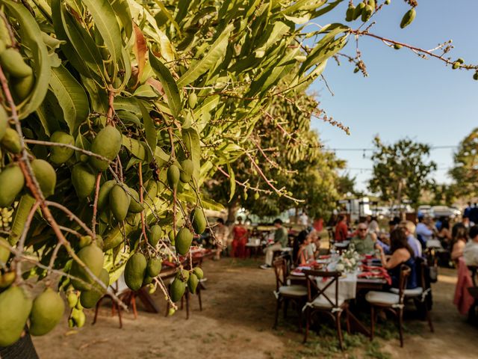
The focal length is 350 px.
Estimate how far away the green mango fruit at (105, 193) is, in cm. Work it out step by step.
Opposite edges: (113, 179), (99, 210)
Physical size ≈ 5.3 cm
Size in the image = sqrt((113 - 99)^2 + (210 - 179)^2) = 34 px
Depth = focal length * physical size / size in the image = 350 * 5.3 / 34 = 54.6 cm
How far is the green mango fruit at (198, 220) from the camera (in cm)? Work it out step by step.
Opposite edges: (196, 207), (201, 234)
Physical size ≈ 5.9 cm
Size in the image = sqrt((201 - 196)^2 + (234 - 207)^2) = 27 px
Depth = focal length * physical size / size in the image = 350 * 5.9 / 27 = 76.5 cm
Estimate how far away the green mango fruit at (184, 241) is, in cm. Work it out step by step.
Opposite edges: (188, 228), (177, 254)
Physical size ≈ 5.3 cm
Size in the image = sqrt((188 - 177)^2 + (254 - 228)^2) = 28 px
Depth = focal length * physical size / size in the image = 350 * 5.3 / 28 = 66.2 cm
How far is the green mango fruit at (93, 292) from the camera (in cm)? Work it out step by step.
Opposite edges: (109, 275), (81, 305)
Physical size ≈ 6.1 cm
Size in the image = sqrt((109 - 81)^2 + (305 - 275)^2) = 41 px
Depth = focal length * physical size / size in the image = 350 * 6.1 / 41 = 52.1 cm
